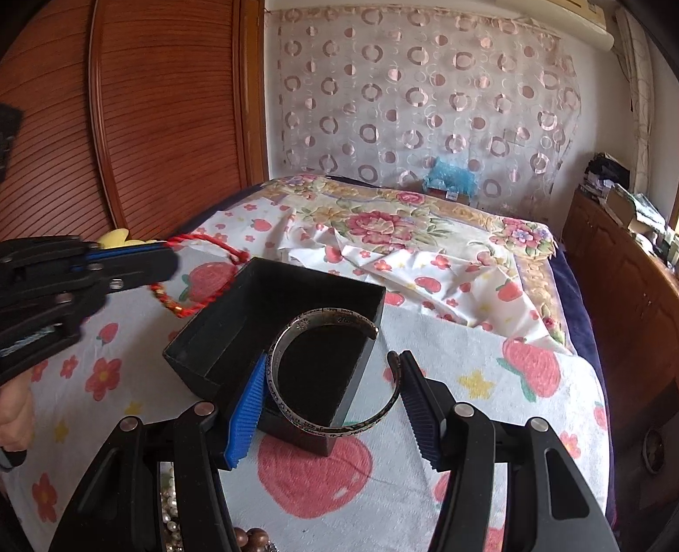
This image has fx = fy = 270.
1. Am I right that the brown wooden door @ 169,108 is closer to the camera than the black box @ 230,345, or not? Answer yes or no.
no
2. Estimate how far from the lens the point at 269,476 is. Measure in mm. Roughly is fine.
140
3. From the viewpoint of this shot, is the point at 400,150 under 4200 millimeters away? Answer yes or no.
yes
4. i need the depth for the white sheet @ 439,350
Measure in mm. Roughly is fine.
228
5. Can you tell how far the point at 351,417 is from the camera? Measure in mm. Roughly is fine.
179
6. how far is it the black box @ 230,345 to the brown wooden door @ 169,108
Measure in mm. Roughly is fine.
985
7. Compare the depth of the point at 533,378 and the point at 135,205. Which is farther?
point at 135,205
